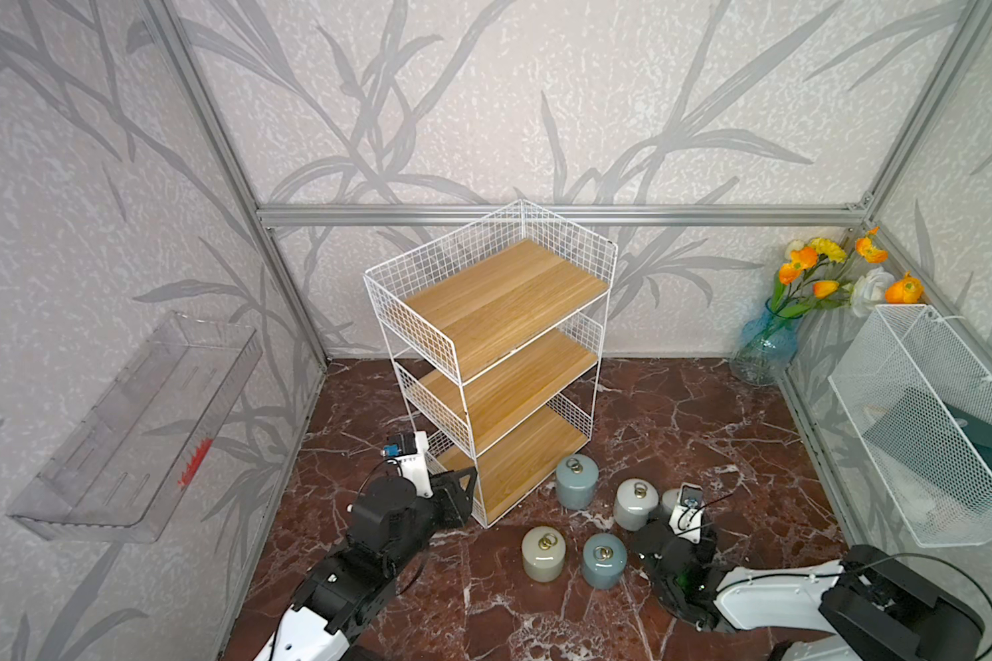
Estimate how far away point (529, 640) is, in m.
0.82
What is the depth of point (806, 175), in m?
0.93
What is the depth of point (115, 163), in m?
0.67
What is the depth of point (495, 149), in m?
0.89
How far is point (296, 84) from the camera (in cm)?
80.2
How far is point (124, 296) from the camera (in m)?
0.68
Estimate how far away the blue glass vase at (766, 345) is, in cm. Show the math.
Endpoints: (747, 383), (785, 307)
Real size: about 19.9 cm
Size in pixels = sqrt((785 - 747)^2 + (383 - 307)^2) = 85 px
Focal length: about 490 px
Distance = focal length * real size / size in pixels = 490 * 19.9 / 85 = 114.7 cm
